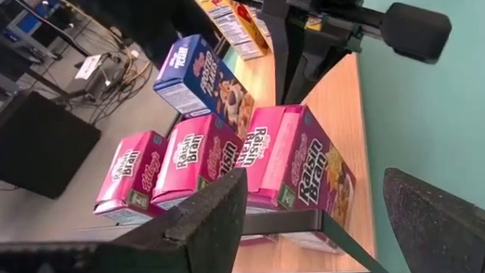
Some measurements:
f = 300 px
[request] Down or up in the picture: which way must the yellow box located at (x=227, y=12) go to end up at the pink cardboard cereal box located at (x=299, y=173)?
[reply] down
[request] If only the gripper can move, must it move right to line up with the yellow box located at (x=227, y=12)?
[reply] nope
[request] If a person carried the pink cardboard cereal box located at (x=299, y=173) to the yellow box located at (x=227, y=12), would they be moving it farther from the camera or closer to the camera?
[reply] farther
